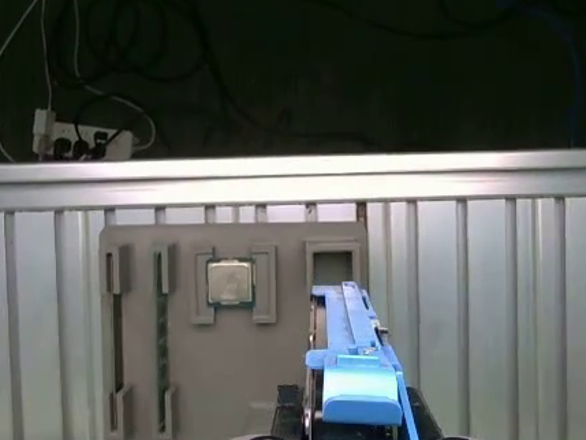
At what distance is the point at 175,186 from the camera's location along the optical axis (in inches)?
16.98

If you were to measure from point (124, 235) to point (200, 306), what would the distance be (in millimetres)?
80

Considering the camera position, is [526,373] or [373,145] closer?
[526,373]

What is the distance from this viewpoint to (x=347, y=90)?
4.116 ft

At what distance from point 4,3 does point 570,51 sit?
1344mm

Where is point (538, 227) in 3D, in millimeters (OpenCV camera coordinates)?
(198, 6, 424)

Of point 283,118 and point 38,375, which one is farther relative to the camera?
point 283,118

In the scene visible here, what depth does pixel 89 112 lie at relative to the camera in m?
1.28

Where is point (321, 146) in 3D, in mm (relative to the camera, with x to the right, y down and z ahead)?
(68, -172, 1263)

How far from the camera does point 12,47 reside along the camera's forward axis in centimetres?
128.1

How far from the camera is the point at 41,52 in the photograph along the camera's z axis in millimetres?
1278

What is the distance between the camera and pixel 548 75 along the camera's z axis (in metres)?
1.24

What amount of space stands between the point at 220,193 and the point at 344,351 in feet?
0.97

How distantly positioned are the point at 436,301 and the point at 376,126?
0.88 metres

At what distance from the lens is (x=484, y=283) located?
42.7cm

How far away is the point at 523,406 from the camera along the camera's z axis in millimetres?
430

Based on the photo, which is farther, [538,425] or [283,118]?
[283,118]
